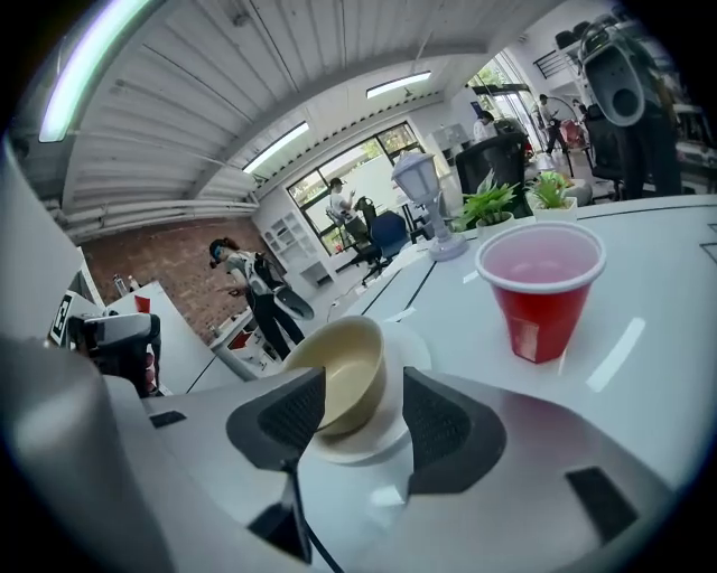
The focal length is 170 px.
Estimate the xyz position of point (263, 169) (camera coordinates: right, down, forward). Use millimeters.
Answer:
(-1986, -2468, 2854)

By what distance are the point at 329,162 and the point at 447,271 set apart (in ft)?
14.705

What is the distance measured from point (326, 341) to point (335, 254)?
4.275 metres

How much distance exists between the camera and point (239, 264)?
1.344 meters

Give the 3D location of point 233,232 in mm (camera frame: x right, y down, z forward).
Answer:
(-2551, -1124, 2909)

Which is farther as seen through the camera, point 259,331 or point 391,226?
point 391,226

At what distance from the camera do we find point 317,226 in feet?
13.531

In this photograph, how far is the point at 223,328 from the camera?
186.4cm

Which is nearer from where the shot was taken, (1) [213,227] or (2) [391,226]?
(2) [391,226]

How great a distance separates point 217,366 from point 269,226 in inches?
138.60

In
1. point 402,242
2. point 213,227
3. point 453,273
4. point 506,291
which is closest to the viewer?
point 506,291

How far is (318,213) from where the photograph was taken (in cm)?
400.3

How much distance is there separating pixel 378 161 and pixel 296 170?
194.7 centimetres

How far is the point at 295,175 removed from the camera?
3485 mm

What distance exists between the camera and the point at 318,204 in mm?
3922

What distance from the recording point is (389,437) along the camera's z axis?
0.093m

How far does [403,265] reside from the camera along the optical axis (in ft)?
1.148

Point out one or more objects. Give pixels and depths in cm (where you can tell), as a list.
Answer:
- bowl [345, 383]: 16.5 cm
- red cup [541, 294]
- white plate [385, 431]: 9.7 cm
